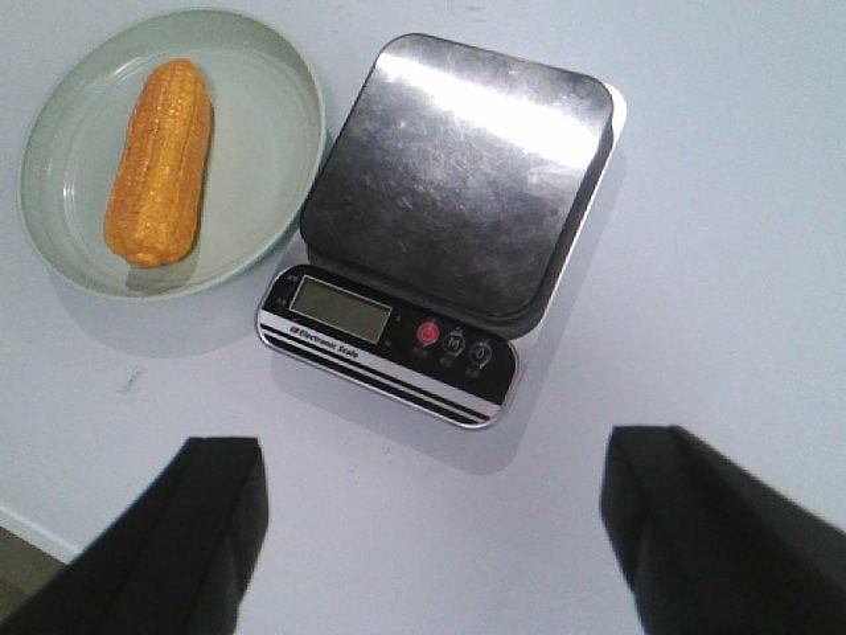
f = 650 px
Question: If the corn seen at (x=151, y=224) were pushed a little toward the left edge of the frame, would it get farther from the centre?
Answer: yes

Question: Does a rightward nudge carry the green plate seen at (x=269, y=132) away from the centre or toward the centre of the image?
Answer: toward the centre

